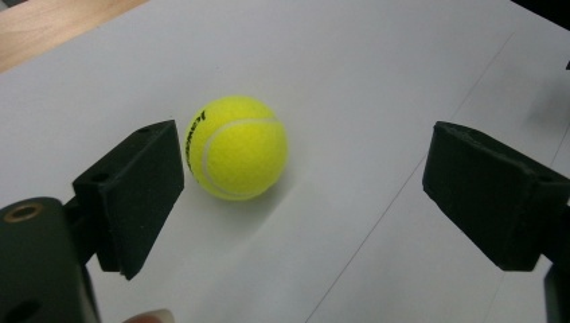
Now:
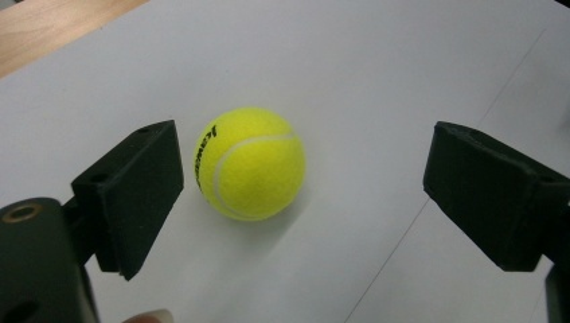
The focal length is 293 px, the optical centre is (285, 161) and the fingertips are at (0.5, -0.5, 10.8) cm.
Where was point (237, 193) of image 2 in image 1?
[223, 170]
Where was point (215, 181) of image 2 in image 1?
[204, 159]
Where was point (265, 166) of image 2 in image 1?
[249, 145]
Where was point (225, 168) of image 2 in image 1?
[212, 148]
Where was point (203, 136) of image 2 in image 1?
[193, 120]
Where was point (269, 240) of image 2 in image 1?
[254, 220]
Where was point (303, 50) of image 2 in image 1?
[290, 49]
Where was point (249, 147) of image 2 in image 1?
[235, 128]
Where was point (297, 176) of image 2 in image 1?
[280, 157]
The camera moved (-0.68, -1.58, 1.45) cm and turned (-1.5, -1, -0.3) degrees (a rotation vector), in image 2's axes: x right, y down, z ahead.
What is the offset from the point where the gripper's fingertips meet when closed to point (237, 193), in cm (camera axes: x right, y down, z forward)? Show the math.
Match in image 1: (223, 170)
Lens distortion: small
Without the rotation = (223, 170) rotated by (1.5, 1, 0.3) degrees = (228, 162)
Parallax in y = 162 - 193 = -31 px
Pixels from centre = 162 - 161 = 1 px
Depth = (focal length × move down - pixels from centre × move ahead) / parallax = (293 × (-1.58) - 1 × 1.45) / (-31) = (-462.94 - 1.45) / (-31) = -464.39 / (-31) = 15.0 cm
Right of the camera = (x - centre x) × depth / focal length = (237 - 285) × 15.0 / 293 = -2.5 cm
Down from the camera = (y - centre y) × depth / focal length = (193 - 161) × 15.0 / 293 = 1.6 cm
From the fingertips = (right, down, depth) - fingertips = (-2.5, 1.6, 15.0) - (0.5, -0.5, 10.8) = (-3.0, 2.1, 4.2) cm
Between the fingers? no
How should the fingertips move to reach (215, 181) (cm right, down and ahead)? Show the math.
Match in image 1: (204, 159)
Lens distortion: small
Without the rotation = (204, 159) rotated by (1.5, 1, 0.3) degrees = (209, 151)
Parallax in y = 151 - 181 = -30 px
Pixels from centre = 151 - 161 = -10 px
Depth = (focal length × move down - pixels from centre × move ahead) / parallax = (293 × (-1.58) - (-10) × 1.45) / (-30) = (-462.94 - (-14.5)) / (-30) = -448.44 / (-30) = 14.9 cm
Right of the camera = (x - centre x) × depth / focal length = (215 - 285) × 14.9 / 293 = -3.6 cm
Down from the camera = (y - centre y) × depth / focal length = (181 - 161) × 14.9 / 293 = 1.0 cm
From the fingertips = (right, down, depth) - fingertips = (-3.6, 1.0, 14.9) - (0.5, -0.5, 10.8) = (-4.1, 1.5, 4.1) cm
Between the fingers? no
